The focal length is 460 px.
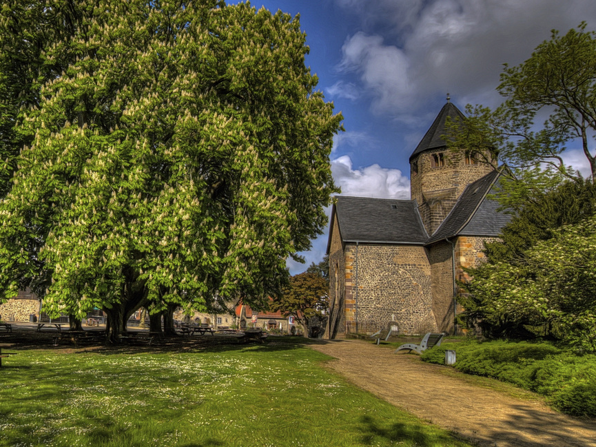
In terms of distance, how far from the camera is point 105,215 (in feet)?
39.2

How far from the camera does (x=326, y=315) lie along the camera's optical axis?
140 feet

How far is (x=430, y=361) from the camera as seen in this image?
16.0 meters

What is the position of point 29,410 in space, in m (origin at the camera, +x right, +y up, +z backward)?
(-3.85, -2.63, -6.20)

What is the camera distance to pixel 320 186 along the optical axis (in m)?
16.7

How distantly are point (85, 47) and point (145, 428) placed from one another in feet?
35.6

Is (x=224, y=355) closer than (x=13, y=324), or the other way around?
(x=224, y=355)

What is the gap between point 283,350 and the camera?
1806cm

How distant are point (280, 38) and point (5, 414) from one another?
13161 mm

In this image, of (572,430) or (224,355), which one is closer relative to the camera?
(572,430)

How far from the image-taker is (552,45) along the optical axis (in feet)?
27.9

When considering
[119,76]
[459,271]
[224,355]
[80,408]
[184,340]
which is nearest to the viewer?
[80,408]

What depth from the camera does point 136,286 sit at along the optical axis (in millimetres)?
15129

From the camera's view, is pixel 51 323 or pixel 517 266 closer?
pixel 517 266

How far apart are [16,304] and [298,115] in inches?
2001

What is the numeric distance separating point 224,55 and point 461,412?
11.1m

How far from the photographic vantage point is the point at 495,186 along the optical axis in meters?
16.5

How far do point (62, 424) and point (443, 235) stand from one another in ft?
104

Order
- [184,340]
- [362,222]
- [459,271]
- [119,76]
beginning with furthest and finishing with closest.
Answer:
[362,222], [459,271], [184,340], [119,76]

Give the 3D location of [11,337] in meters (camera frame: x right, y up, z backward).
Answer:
(-11.72, -4.59, -17.32)

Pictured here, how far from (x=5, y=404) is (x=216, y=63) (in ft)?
34.1

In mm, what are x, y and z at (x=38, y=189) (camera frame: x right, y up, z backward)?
(-7361, 948, -11789)

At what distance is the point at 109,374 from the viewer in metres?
9.69
